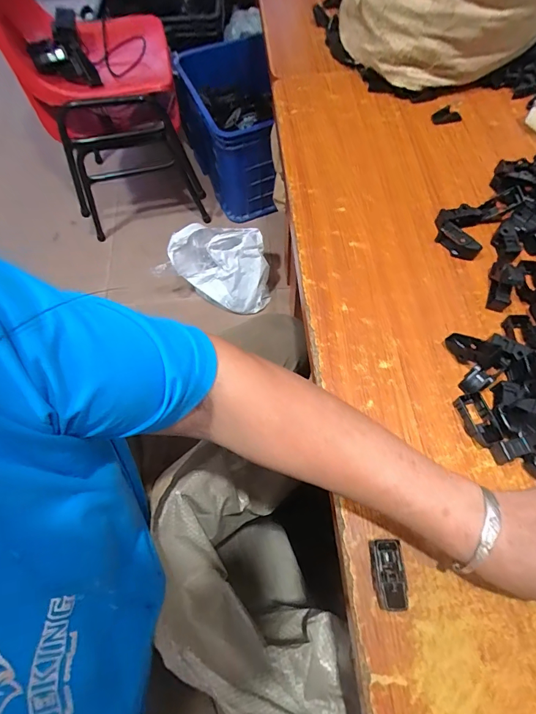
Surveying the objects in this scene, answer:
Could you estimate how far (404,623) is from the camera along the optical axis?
1.011 ft

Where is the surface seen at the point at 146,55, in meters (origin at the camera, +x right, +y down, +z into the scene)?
(-0.307, -0.764, 0.988)

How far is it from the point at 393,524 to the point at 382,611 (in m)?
0.067

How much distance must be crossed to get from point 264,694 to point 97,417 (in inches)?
14.35

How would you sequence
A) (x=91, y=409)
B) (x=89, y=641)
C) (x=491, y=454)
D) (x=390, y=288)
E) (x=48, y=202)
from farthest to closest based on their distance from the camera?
1. (x=48, y=202)
2. (x=390, y=288)
3. (x=491, y=454)
4. (x=89, y=641)
5. (x=91, y=409)

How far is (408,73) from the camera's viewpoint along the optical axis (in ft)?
1.864

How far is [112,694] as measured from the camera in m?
0.289

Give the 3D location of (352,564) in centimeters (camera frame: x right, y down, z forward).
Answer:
(7.0, 17.3, 32.5)

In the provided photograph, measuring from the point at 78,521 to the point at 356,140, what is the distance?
595 millimetres

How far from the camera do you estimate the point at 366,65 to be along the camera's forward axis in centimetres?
59.8

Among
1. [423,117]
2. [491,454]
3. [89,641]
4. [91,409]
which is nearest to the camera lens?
[91,409]

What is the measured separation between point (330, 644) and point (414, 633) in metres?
0.154

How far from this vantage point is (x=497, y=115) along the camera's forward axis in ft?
1.884

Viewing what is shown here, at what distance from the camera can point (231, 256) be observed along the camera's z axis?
1.048m

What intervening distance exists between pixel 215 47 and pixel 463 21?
0.918 meters

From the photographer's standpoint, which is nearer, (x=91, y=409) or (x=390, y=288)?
(x=91, y=409)

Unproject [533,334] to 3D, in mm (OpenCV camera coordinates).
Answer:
(276, -23, 407)

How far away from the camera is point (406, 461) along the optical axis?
11.37 inches

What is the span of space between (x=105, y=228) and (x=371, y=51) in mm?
996

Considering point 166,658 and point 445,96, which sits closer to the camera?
point 166,658

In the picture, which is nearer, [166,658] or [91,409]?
[91,409]

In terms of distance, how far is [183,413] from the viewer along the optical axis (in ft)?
0.892

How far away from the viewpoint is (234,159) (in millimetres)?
1103
